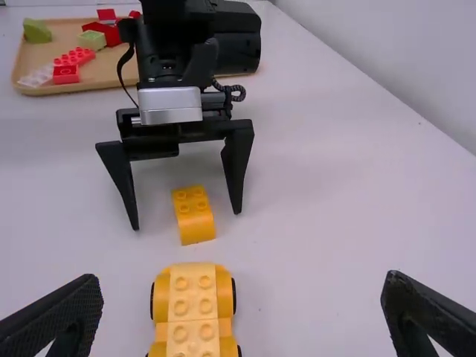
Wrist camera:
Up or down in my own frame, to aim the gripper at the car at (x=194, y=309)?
down
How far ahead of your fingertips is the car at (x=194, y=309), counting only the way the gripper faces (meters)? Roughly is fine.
0.06 meters
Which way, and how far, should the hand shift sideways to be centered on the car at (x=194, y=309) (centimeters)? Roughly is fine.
left by 3 centimeters
